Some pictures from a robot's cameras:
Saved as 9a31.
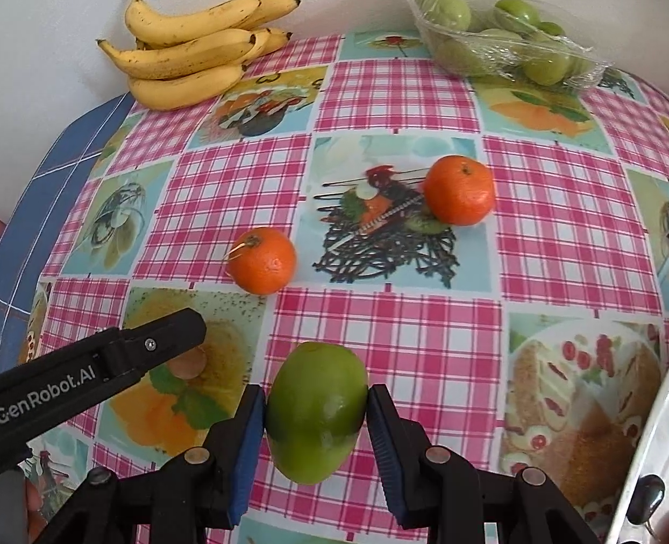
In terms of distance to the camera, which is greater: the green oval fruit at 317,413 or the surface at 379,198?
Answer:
The surface at 379,198
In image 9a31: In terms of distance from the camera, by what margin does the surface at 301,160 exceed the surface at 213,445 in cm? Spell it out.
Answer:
Fifteen centimetres
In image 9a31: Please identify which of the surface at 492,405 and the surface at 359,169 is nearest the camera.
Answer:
The surface at 492,405
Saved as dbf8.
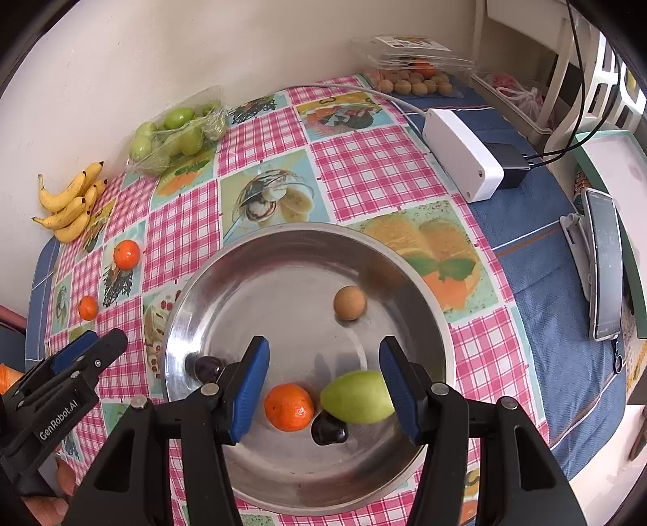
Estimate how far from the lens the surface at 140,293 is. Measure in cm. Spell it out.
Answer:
Twenty-five centimetres
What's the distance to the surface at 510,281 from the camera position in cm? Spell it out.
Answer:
Eighteen centimetres
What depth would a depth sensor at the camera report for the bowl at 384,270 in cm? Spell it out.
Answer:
Eighteen centimetres
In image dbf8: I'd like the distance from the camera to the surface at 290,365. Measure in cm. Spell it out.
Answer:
Twenty centimetres
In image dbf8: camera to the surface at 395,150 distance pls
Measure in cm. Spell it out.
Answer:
Twenty-five centimetres
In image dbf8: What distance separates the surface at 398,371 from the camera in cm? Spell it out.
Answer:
Nine centimetres
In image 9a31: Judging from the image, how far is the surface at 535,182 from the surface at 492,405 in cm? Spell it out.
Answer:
Fourteen centimetres
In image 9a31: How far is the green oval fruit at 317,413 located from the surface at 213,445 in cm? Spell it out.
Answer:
Four centimetres
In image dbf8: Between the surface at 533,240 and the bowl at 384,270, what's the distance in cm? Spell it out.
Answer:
Eighteen centimetres
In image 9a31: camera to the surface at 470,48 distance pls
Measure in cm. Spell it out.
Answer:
Twenty centimetres
